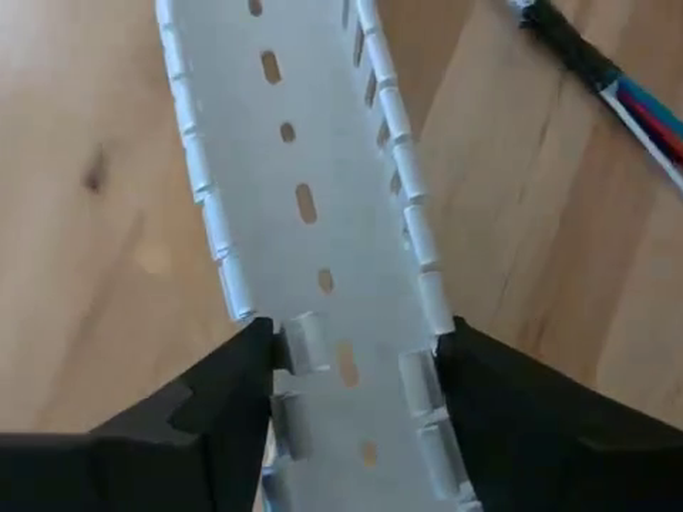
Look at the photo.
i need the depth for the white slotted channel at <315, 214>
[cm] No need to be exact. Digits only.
12
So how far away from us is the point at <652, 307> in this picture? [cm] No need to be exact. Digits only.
18
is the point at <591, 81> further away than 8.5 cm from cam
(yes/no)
yes
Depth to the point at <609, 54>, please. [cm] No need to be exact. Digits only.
19
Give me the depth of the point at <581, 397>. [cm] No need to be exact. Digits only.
7
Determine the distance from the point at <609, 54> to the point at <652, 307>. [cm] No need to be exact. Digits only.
10
